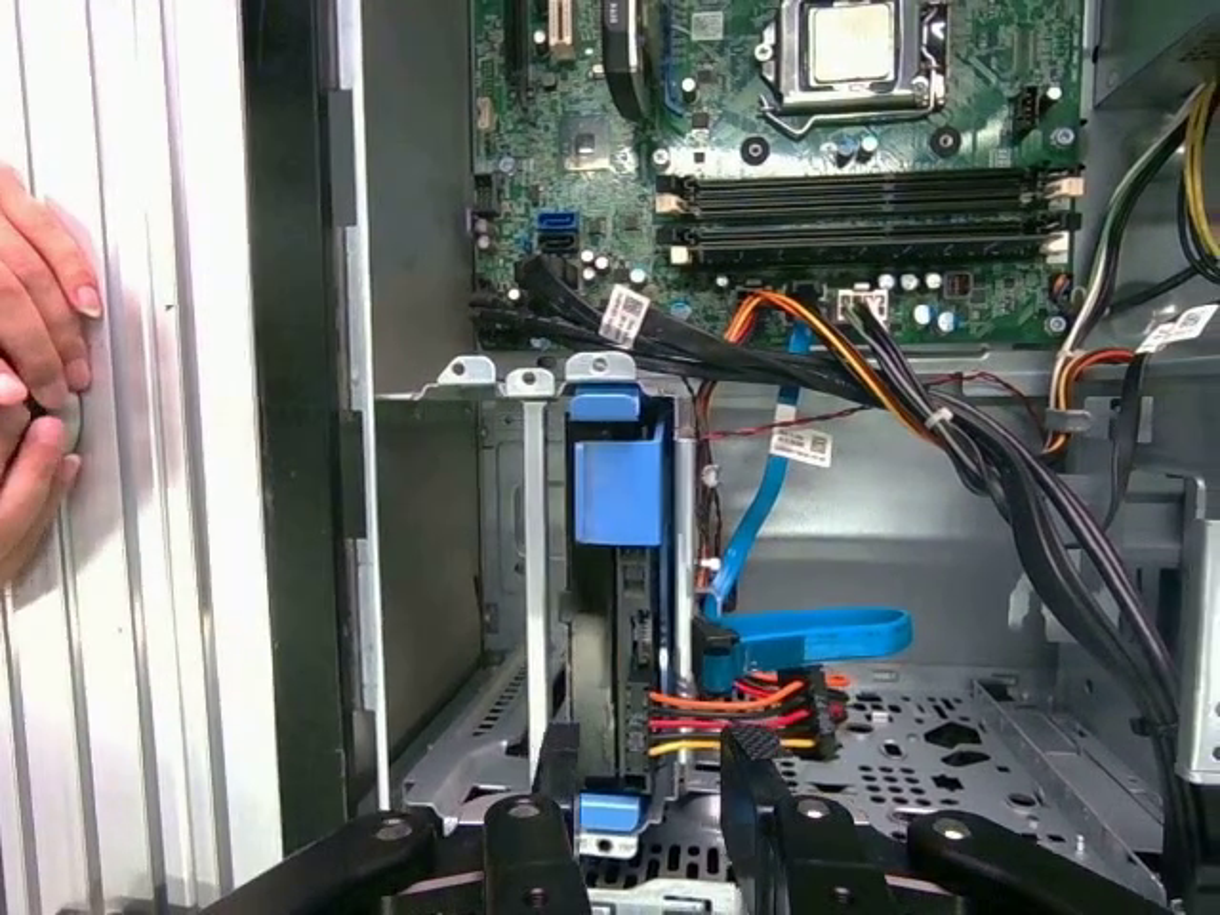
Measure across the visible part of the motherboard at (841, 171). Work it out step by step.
Real span ≈ 24.0 cm
Opposite edges: (476, 168), (1078, 173)
Span in the image = √((1078 - 476)² + (173 - 168)²) = 602 px
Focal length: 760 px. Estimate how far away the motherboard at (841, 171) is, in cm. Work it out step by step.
Depth = focal length · real span / span in the image = 760 · 24.0 / 602 = 30.3 cm
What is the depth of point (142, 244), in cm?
37.5
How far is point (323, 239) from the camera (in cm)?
17.8
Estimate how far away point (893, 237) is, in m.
0.298
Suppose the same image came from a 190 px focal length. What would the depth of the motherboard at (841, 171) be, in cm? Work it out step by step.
Depth = focal length · real span / span in the image = 190 · 24.0 / 602 = 7.6 cm
